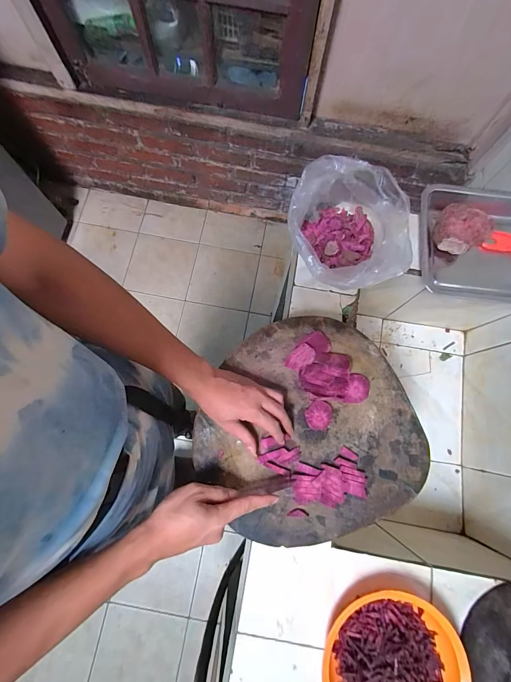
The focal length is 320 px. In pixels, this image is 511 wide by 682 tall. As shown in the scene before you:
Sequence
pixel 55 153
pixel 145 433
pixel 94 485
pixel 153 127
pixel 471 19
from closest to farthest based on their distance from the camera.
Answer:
pixel 94 485, pixel 145 433, pixel 471 19, pixel 153 127, pixel 55 153

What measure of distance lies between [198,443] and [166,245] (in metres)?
1.200

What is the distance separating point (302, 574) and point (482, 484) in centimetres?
49.3

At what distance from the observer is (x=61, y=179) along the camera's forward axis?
4.836 ft

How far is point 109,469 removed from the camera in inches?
12.82

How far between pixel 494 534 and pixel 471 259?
599mm

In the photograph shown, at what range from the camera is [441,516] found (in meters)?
0.787

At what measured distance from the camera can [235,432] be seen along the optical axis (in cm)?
48.0

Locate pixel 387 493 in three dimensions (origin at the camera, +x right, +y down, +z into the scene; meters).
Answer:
(0.207, 0.239, 0.494)

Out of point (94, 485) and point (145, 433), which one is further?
point (145, 433)

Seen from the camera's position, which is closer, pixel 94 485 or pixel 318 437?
pixel 94 485

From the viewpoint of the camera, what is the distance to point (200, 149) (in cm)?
120.7

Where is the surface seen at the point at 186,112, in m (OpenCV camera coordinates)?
(-0.239, -0.786, 1.088)

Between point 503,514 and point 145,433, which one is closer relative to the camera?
point 145,433

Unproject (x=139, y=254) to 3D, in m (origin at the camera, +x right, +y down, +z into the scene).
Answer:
(-0.532, -0.397, 1.454)

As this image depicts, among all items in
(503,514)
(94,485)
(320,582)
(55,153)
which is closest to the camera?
(94,485)

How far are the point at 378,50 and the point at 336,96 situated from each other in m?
0.158

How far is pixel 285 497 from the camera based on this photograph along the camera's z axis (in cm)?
48.7

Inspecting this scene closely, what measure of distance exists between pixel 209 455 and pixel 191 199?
4.308 feet

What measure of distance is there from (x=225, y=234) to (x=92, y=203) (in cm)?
66.9

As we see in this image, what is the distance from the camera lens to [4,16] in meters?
0.908

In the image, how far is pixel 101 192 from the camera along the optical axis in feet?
5.017

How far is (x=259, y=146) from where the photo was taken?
3.754 ft
